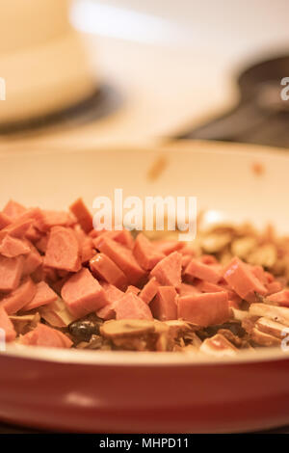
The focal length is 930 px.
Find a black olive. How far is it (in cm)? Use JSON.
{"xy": [84, 329], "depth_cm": 38.0}
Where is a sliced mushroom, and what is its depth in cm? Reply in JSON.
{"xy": [126, 328], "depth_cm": 36.0}
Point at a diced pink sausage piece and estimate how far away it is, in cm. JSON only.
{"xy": [204, 308], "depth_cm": 38.6}
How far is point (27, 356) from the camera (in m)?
0.314
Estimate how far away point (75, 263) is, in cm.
39.8
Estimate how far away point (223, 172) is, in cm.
55.7
